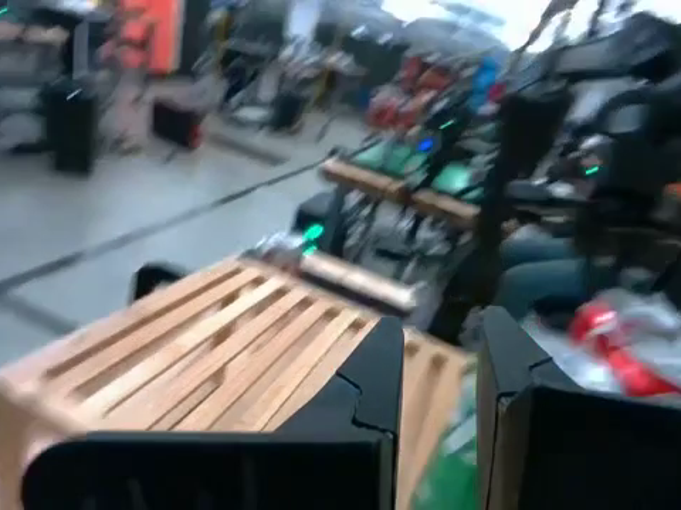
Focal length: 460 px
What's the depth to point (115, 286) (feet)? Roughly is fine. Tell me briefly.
7 ft from the camera.
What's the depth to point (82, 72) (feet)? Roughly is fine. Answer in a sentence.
It's roughly 13 ft from the lens.
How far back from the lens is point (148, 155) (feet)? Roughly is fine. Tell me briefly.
13 ft.
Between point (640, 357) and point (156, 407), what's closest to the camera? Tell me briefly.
Should be point (640, 357).
